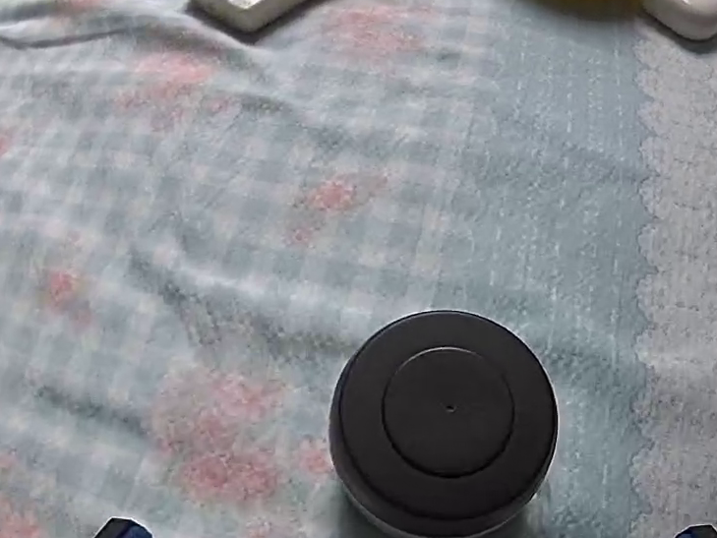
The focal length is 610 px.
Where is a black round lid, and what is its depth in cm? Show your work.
Location: (443, 407)
Opposite edges: (330, 425), (557, 425)
Span in the image = 557 - 330 = 227 px
True span ≈ 5.2 cm
Depth = focal length × true span / span in the image = 610 × 5.2 / 227 = 14.0 cm
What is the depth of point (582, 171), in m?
0.211
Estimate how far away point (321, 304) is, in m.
0.190
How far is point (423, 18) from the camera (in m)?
0.242
